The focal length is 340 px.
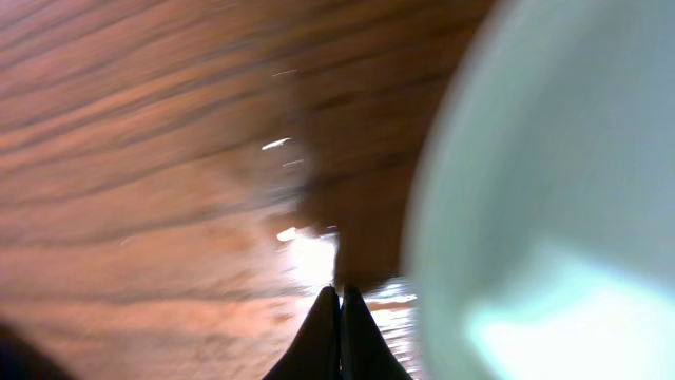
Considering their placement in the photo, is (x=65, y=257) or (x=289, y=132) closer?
(x=289, y=132)

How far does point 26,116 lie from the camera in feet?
0.335

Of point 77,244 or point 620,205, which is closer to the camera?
point 620,205

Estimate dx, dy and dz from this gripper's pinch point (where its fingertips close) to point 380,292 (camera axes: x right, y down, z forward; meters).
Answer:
(0.014, -0.004, 0.006)

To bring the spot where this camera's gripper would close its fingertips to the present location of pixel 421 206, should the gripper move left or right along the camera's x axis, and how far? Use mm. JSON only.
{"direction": "right", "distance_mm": 23}

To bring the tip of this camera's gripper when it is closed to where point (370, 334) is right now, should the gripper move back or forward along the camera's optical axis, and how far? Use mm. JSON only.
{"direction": "back", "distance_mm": 29}

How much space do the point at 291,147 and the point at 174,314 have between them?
0.264 ft

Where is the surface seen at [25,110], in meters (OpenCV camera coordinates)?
(-0.092, -0.023, 0.101)

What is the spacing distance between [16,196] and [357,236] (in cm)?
11.8

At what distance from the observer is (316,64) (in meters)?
0.080

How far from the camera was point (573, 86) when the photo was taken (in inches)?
2.82

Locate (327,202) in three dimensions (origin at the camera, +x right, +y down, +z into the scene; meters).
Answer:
(-0.002, 0.004, 0.093)

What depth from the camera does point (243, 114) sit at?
0.290 ft

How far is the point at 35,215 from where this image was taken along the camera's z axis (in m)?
0.118

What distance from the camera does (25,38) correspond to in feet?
0.302

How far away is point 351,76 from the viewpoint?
0.079 m

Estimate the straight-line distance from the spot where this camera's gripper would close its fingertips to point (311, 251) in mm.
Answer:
18

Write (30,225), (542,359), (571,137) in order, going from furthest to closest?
(30,225) > (542,359) > (571,137)

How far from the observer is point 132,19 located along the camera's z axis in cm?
8.4

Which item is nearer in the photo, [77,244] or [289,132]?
[289,132]

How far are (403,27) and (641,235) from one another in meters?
0.074

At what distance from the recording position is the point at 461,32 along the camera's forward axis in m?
0.072

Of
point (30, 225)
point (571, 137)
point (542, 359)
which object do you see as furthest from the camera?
point (30, 225)

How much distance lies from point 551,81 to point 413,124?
30mm

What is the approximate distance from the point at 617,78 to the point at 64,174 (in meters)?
0.150

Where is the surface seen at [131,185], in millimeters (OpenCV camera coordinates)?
(-62, -1, 104)

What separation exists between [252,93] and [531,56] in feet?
0.208
